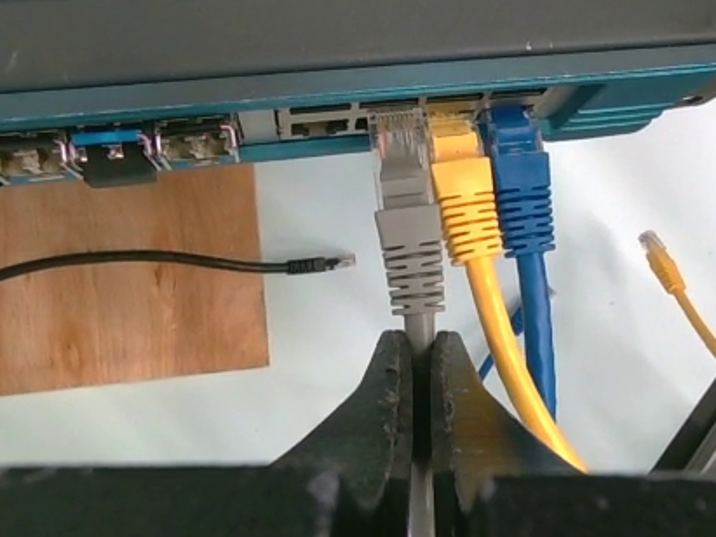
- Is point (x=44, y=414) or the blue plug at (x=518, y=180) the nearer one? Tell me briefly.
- I'd say the blue plug at (x=518, y=180).
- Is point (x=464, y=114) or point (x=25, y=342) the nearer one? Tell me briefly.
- I'd say point (x=464, y=114).
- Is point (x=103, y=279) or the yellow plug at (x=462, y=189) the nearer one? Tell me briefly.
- I'd say the yellow plug at (x=462, y=189).
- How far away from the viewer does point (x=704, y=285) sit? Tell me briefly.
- It's about 0.471 m away.
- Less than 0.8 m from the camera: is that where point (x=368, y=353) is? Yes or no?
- Yes.
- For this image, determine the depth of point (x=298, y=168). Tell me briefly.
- It's about 0.450 m away.
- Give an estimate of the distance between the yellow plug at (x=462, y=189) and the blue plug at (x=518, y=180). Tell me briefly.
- Best guess: 0.013 m.
